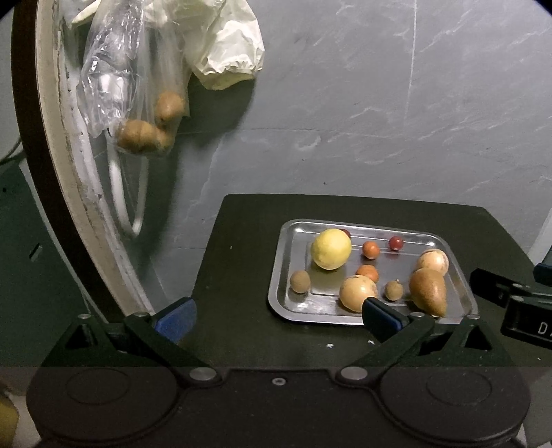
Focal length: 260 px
The photo shows the tan round fruit at (428,289), relative to the big yellow fruit at (330,249), on the right.
Moving the steel tray at (319,305) over to the tan round fruit at (428,289) requires a horizontal shift in the frame to the right.
